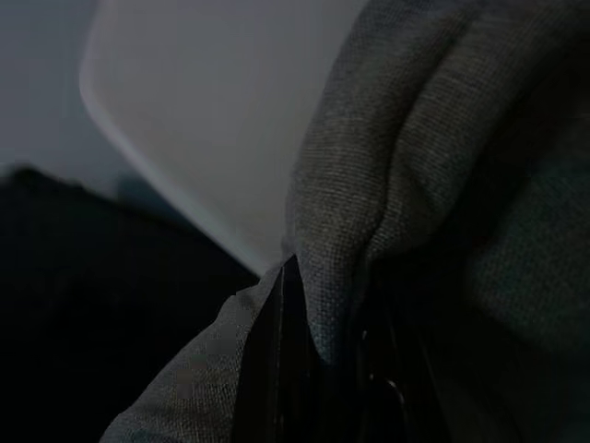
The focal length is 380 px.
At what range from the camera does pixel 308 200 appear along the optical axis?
0.246 feet

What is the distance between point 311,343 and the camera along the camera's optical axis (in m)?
0.07

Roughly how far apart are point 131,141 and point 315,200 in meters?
0.29

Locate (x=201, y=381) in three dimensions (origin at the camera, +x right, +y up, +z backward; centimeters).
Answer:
(-2.5, -4.2, -9.8)

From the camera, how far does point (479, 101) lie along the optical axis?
71mm

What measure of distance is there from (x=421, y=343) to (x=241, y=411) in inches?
1.32

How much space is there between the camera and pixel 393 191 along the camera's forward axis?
0.07 metres

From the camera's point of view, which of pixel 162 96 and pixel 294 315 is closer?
pixel 294 315

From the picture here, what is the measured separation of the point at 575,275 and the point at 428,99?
5.2cm

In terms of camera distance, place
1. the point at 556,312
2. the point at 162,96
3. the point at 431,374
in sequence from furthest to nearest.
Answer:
the point at 162,96 → the point at 556,312 → the point at 431,374

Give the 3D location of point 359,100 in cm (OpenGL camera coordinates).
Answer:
(1.3, 2.5, -7.7)

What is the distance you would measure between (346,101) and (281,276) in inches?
1.53

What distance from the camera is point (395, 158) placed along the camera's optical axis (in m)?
0.07

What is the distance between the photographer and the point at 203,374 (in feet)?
0.33

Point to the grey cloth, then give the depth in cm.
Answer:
[442, 185], 7.3 cm

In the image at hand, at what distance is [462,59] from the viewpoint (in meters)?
0.07

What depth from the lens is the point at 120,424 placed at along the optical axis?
9.8 centimetres

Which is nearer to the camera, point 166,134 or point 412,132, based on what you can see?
point 412,132
